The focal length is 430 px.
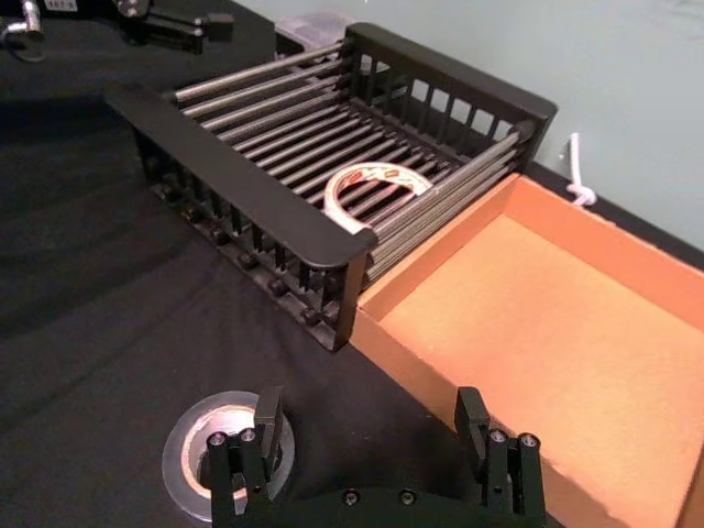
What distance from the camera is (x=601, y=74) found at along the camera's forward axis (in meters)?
0.378

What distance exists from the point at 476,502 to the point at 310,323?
0.439 ft

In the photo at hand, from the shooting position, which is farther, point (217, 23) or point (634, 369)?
point (217, 23)

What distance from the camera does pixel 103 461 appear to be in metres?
0.212

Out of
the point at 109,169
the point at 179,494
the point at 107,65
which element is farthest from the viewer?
the point at 107,65

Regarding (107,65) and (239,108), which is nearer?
(239,108)

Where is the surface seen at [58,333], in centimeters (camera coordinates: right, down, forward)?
(-17.7, 3.8, 25.7)

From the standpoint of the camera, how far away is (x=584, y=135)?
41.2 cm

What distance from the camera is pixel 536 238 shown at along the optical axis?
361 mm

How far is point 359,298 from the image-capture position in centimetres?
24.8

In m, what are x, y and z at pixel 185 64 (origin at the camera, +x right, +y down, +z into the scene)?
(-0.205, -0.250, 0.520)

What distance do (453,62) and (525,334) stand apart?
24.6 cm

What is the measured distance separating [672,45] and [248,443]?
1.358 feet

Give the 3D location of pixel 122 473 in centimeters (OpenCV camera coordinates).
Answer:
(-11.3, 9.9, 20.9)

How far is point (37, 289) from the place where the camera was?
0.909 ft

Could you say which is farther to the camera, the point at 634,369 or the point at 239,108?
the point at 239,108

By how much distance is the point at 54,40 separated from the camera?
1.739 ft

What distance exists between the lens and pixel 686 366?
0.935 ft

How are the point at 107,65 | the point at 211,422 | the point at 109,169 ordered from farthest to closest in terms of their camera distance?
the point at 107,65 → the point at 109,169 → the point at 211,422

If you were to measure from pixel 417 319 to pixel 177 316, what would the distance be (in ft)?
0.509

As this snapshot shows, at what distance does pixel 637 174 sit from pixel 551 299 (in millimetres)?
179

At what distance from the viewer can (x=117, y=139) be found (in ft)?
1.313

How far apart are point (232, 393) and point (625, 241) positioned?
11.59 inches
